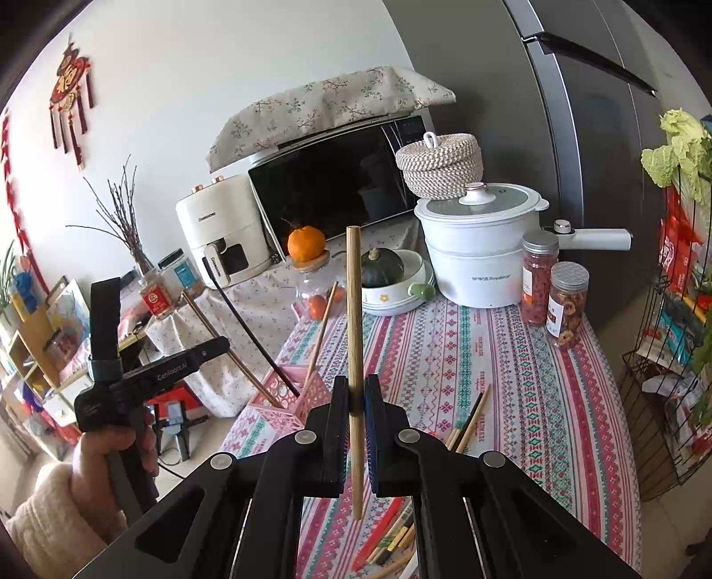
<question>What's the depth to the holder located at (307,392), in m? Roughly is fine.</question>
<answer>about 0.31 m</answer>
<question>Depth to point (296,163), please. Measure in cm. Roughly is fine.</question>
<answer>about 54 cm</answer>
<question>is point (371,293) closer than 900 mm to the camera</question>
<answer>yes</answer>
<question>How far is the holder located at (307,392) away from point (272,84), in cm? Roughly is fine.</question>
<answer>about 95 cm</answer>
